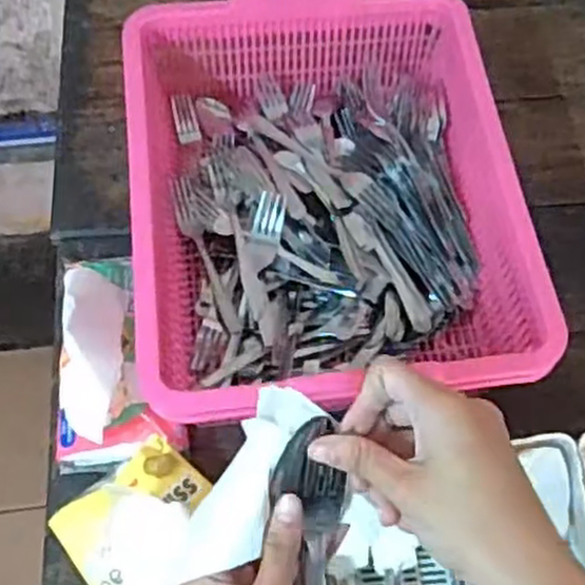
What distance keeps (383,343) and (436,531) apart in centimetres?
34.6

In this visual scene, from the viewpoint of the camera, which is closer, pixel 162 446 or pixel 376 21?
pixel 162 446

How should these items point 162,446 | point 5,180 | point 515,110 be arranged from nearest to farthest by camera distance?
point 162,446, point 515,110, point 5,180

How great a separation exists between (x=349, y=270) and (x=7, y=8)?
84.4cm

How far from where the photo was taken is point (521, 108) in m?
0.834

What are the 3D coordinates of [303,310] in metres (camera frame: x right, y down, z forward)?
(0.009, 0.016, 0.675)

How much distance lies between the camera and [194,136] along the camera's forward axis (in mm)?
766

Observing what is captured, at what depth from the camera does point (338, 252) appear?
0.681 meters

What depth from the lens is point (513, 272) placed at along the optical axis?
0.628 meters

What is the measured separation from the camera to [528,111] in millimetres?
829

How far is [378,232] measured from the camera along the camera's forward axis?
2.236 ft

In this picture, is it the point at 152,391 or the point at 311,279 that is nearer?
the point at 152,391

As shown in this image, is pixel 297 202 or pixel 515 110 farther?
pixel 515 110

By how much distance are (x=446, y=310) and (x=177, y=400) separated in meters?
0.241

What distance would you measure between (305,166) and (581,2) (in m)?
0.418

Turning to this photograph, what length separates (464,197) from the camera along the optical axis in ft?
2.286

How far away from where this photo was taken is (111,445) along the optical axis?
63.8cm

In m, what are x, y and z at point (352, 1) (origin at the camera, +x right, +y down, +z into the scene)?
(0.055, -0.265, 0.729)

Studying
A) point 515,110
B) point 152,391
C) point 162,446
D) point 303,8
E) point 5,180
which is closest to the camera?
point 152,391

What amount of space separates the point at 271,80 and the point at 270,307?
23.7cm

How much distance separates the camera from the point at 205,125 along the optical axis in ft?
2.500

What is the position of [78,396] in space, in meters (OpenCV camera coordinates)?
(-0.160, 0.079, 0.592)

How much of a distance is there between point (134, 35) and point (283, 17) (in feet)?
0.447
